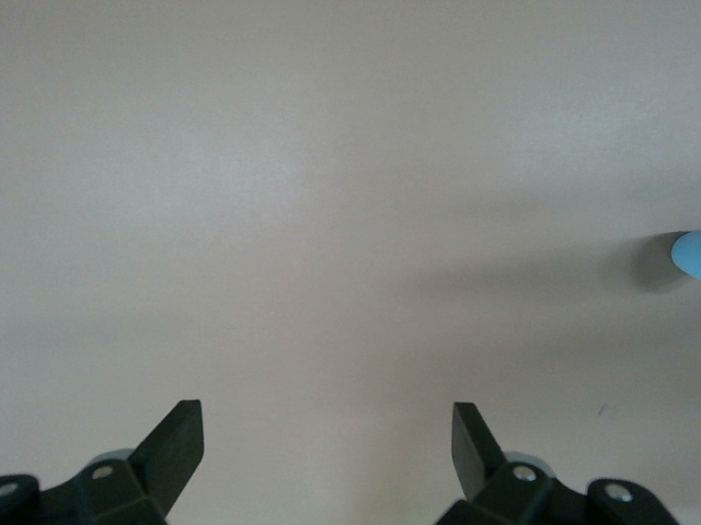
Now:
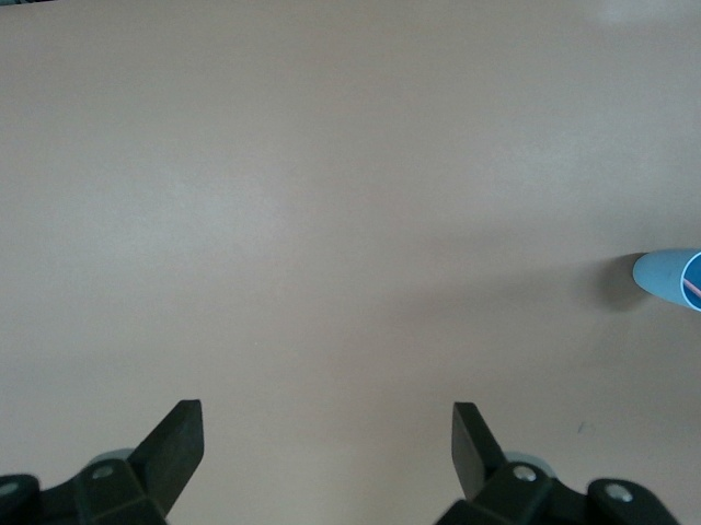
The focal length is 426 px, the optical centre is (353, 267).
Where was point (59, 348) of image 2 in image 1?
[80, 310]
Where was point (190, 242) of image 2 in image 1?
[206, 208]
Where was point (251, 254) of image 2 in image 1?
[268, 221]
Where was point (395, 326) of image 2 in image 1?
[414, 300]
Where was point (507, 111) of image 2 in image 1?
[545, 73]
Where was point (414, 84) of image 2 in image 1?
[444, 42]
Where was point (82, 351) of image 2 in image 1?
[102, 314]
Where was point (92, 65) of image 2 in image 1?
[105, 19]
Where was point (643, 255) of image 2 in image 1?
[685, 234]
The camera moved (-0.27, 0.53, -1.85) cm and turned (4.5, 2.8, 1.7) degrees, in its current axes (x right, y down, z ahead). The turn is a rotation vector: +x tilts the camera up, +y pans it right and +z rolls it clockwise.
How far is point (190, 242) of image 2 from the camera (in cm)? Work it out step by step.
Same point in image 1: (206, 208)
Lens distortion: small
Without the rotation = (206, 208) rotated by (-4.5, -2.8, -1.7) degrees = (182, 246)
Disparity in x = 182 − 190 = -8 px, too small to triangulate
Depth by eye ≈ 59.0 cm
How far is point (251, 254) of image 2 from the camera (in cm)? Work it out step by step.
Same point in image 1: (268, 221)
Lens distortion: small
Without the rotation = (268, 221) rotated by (-4.5, -2.8, -1.7) degrees = (246, 257)
Disparity in x = 246 − 251 = -5 px, too small to triangulate
Depth by eye ≈ 59.3 cm
